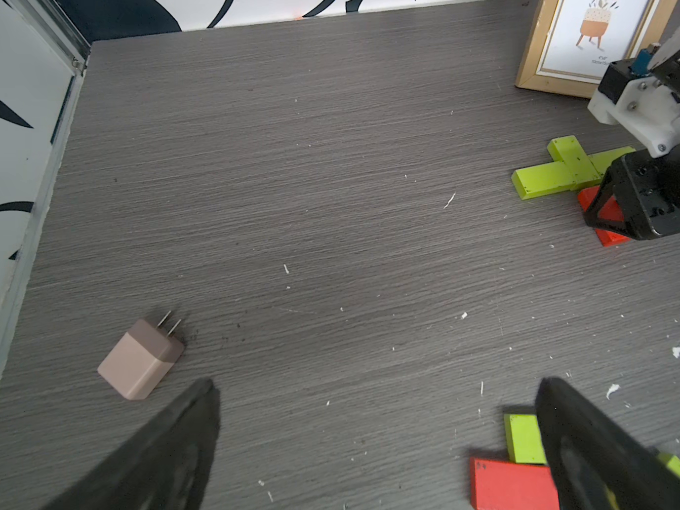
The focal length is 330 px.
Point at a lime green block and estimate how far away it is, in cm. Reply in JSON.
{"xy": [523, 434], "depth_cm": 25.6}
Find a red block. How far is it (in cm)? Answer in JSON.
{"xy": [513, 490], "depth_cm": 24.1}
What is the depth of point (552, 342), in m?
0.301
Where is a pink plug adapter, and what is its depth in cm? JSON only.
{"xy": [134, 366], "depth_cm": 26.7}
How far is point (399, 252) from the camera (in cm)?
33.9
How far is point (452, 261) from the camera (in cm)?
33.5
